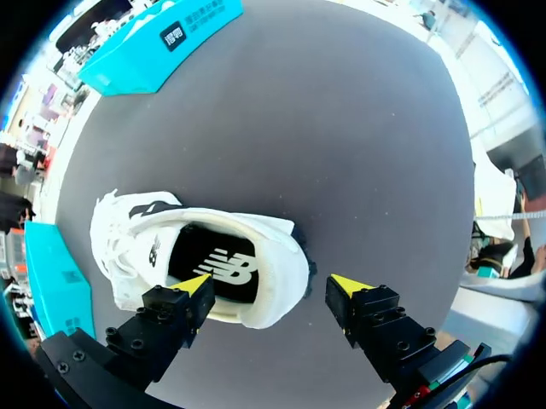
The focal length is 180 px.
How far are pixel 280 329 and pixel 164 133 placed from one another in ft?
1.03

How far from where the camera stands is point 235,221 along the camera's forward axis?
0.11 metres

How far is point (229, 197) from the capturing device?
0.20 metres

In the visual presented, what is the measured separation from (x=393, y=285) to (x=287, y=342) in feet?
0.50

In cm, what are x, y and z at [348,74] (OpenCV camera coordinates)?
(12.8, -22.3, 21.9)

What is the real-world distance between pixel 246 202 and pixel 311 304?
139 millimetres

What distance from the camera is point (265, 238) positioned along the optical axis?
0.10 metres

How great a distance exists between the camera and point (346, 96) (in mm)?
213

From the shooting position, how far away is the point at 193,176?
20.9 centimetres

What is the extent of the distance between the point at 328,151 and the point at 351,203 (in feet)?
0.22

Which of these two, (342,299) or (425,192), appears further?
(425,192)

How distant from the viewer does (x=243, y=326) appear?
18.2 cm

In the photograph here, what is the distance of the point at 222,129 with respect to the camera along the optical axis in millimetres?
215

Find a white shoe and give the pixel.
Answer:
(246, 307)

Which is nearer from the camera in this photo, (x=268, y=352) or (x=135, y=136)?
(x=268, y=352)

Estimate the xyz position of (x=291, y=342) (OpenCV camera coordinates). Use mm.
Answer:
(24, 164, 176)

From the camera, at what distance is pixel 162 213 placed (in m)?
0.11

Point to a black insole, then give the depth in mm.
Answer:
(214, 267), 151 mm
